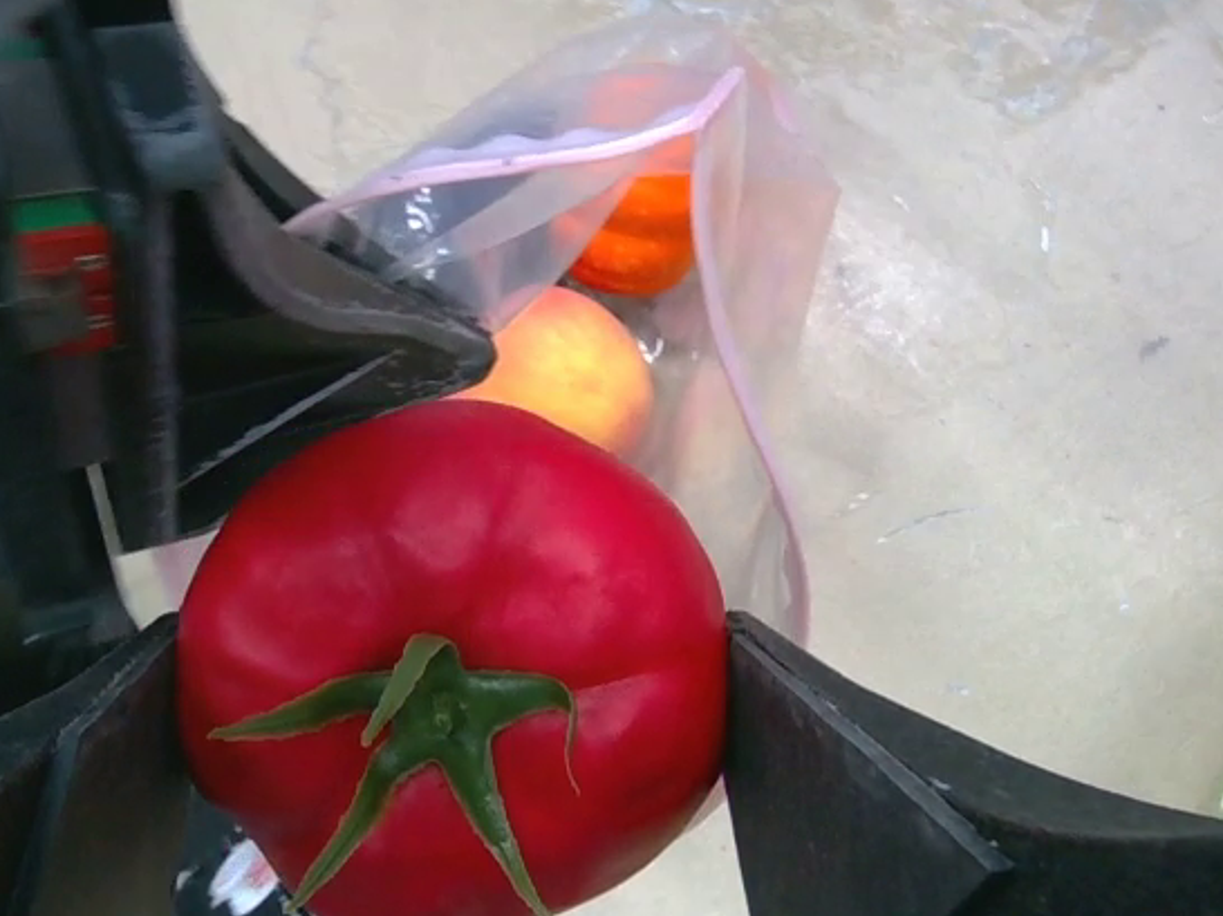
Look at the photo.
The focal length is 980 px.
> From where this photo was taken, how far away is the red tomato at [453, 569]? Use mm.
I'd estimate 119 millimeters.
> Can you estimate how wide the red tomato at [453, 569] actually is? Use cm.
6.8 centimeters
